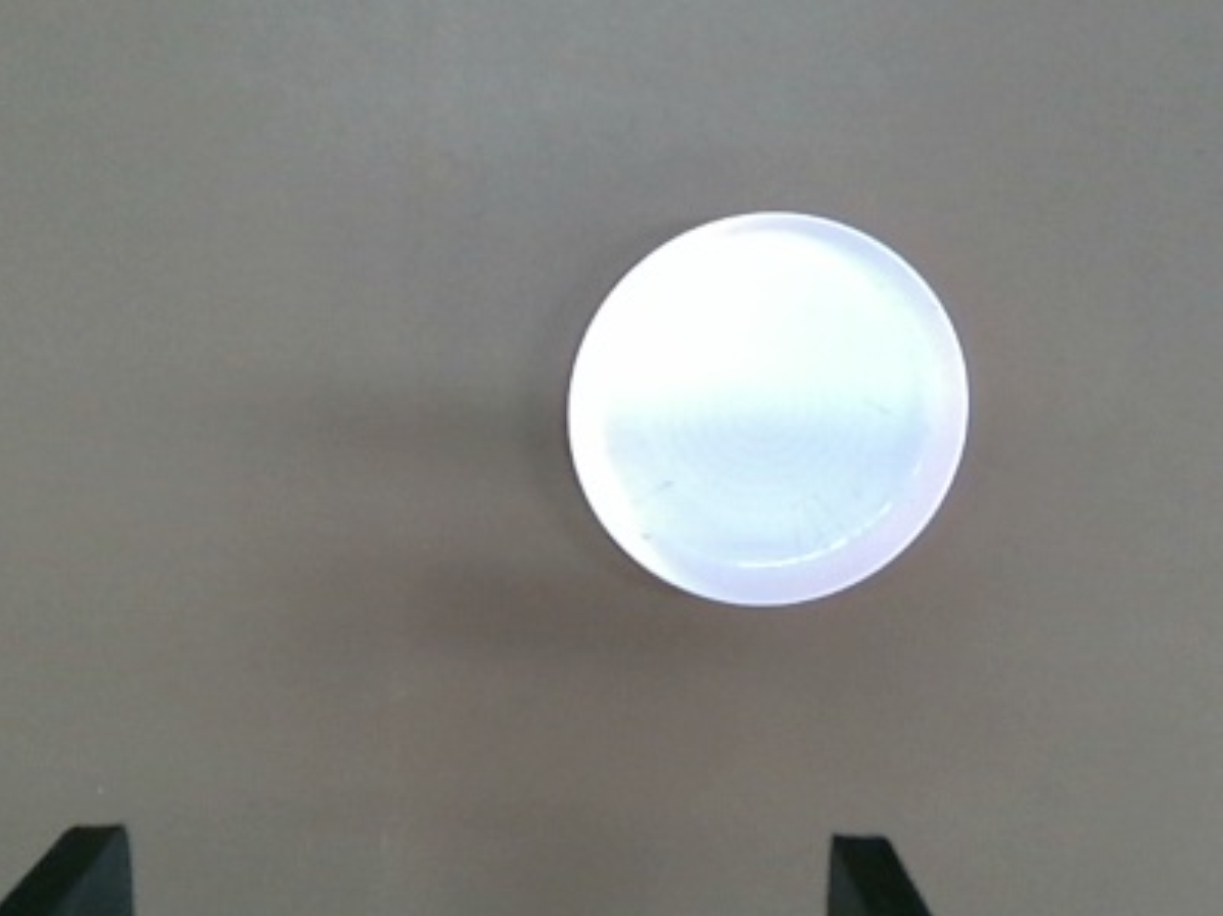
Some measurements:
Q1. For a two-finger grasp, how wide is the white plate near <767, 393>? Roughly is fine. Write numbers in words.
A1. Eighteen centimetres

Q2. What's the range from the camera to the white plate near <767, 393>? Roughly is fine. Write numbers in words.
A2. Fifty-six centimetres

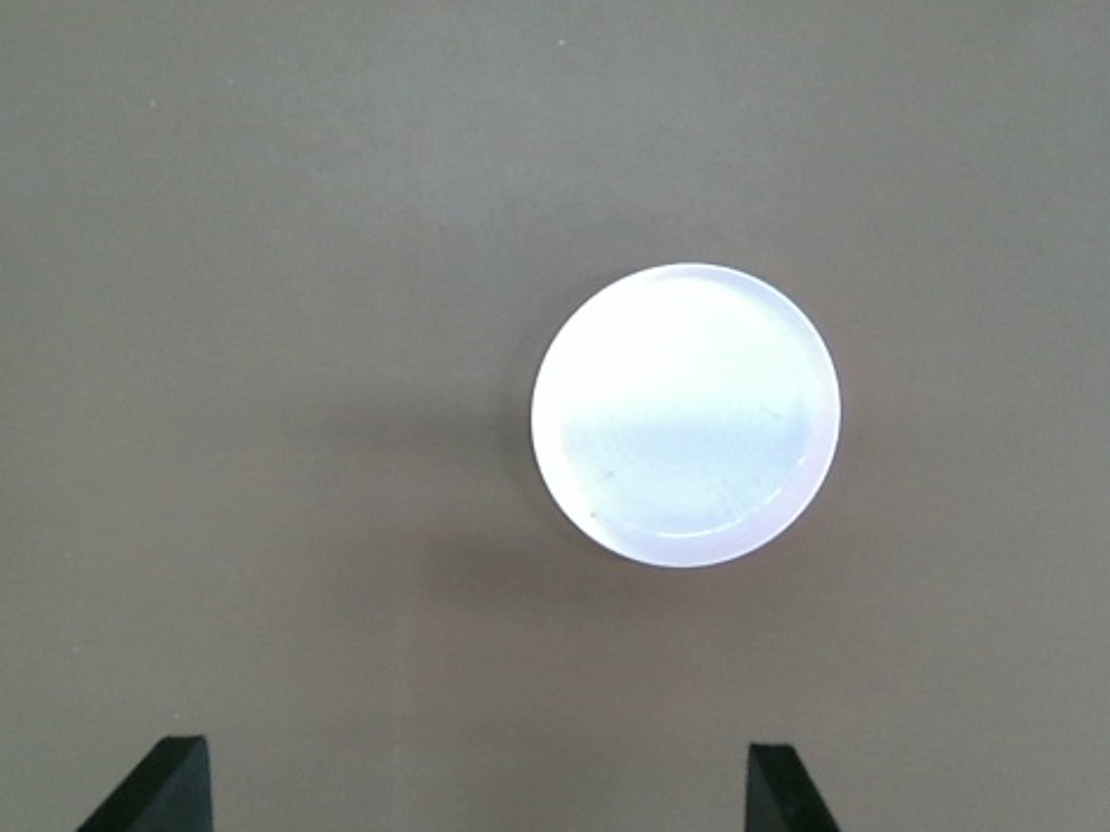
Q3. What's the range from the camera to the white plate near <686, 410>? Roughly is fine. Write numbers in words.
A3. Fifty-six centimetres

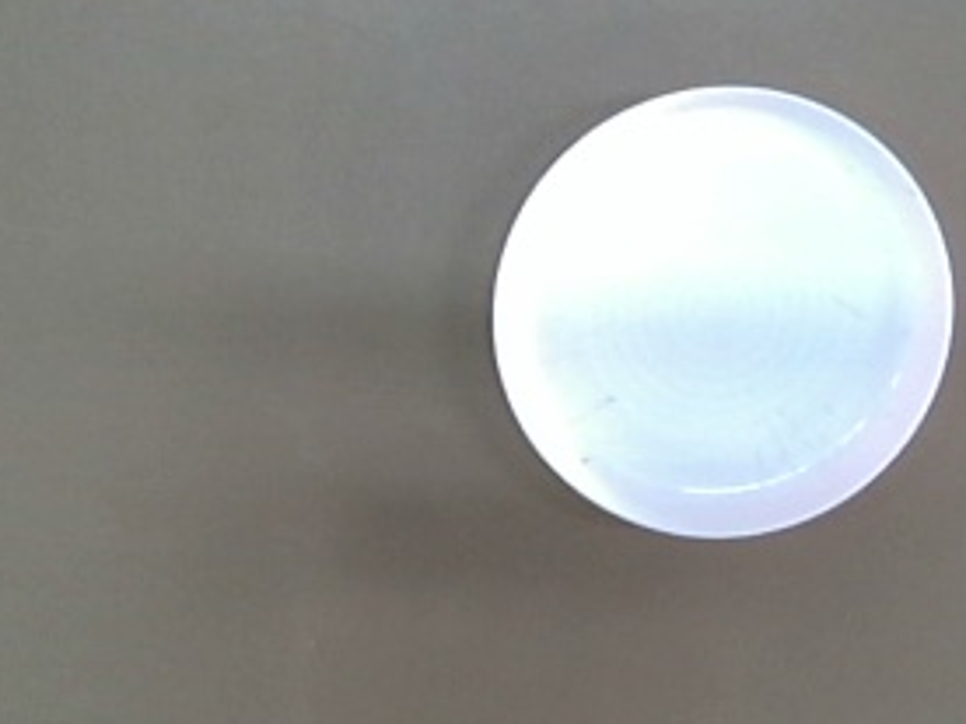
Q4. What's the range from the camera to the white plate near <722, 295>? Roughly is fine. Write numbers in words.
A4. Fifty-six centimetres

